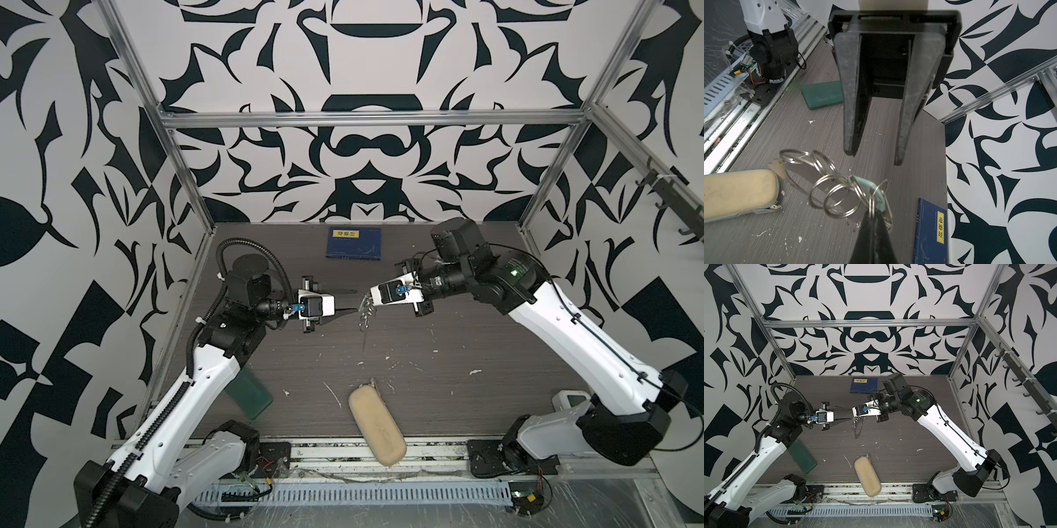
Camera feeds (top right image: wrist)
What's the distance to the spot at pixel (761,121) from the camera position? Report lengths in centimeters. 36.8 centimeters.
How far does the spot at pixel (826,147) lie from the point of view of this shot? Report lengths in centimeters. 43.4 centimeters.
distance camera the spot at pixel (1028,147)
Report lengths in centimeters. 52.6 centimeters.
What's nearer the camera in this picture, the spot at pixel (906,242) or the spot at pixel (918,181)? The spot at pixel (906,242).
Estimate how far from the lens the spot at pixel (1010,39) is. Report lengths in centimeters. 53.4 centimeters.
Checking: how far is the spot at pixel (1031,61) from my camera right now? Report lengths in centimeters. 57.6 centimeters.
